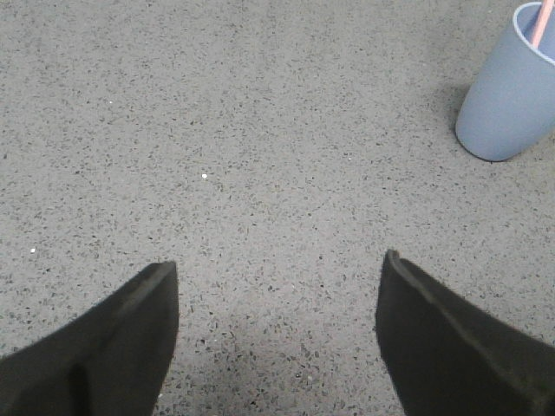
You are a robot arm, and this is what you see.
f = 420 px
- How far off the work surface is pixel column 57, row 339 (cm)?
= 17
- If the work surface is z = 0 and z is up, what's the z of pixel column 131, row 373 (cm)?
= 16
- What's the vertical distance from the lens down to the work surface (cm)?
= 25
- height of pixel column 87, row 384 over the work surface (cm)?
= 17
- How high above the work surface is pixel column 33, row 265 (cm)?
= 0
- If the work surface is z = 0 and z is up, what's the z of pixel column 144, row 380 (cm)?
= 15
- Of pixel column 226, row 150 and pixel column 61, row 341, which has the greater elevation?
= pixel column 61, row 341
